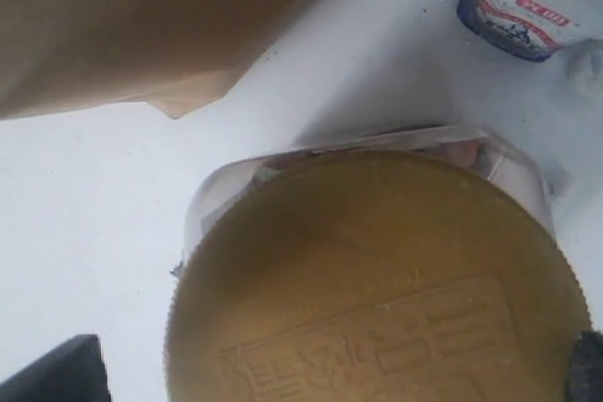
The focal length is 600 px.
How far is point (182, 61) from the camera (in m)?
0.190
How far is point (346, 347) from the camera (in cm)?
11.7
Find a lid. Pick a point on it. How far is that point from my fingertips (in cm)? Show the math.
Where the fingertips would meet: at (339, 376), depth ≈ 12.0 cm
Lid: at (369, 341), depth ≈ 11.7 cm
Forward = object depth − fingertip depth = 11.7 − 12.0 = -0.3 cm
Right of the fingertips ≈ 0.6 cm
Down from the fingertips ≈ -0.7 cm
Distance = √(forward² + right² + down²) = √((-0.3)² + 0.6² + (-0.7)²) = 1.0 cm
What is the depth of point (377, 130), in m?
0.279
